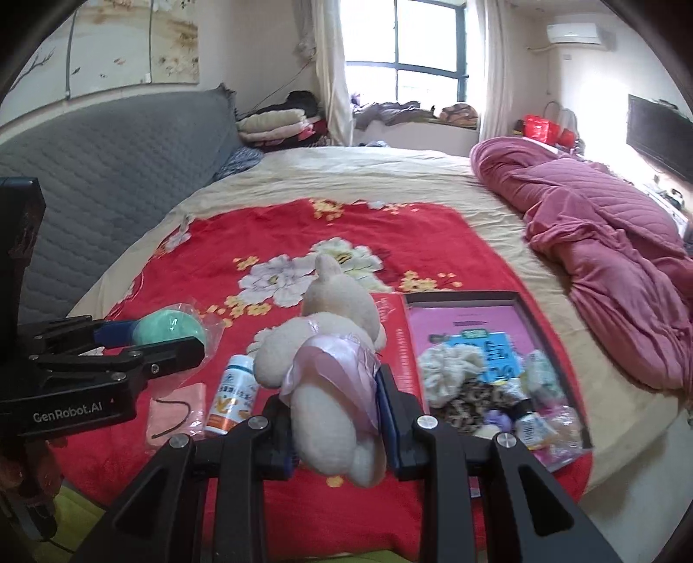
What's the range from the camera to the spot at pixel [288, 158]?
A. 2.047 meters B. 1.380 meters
B
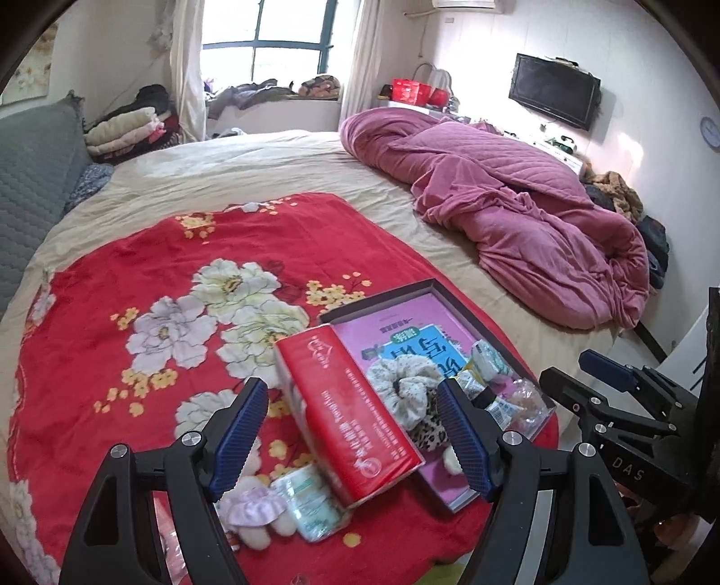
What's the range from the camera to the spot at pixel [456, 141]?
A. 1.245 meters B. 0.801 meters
B
